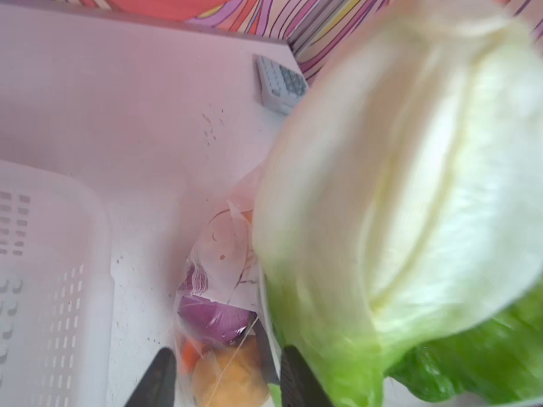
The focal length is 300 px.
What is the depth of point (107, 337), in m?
0.182
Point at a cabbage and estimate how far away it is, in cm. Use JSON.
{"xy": [421, 185], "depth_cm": 7.5}
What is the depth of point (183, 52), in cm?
47.6
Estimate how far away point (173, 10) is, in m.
0.500
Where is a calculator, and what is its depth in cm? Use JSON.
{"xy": [283, 84], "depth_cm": 55.8}
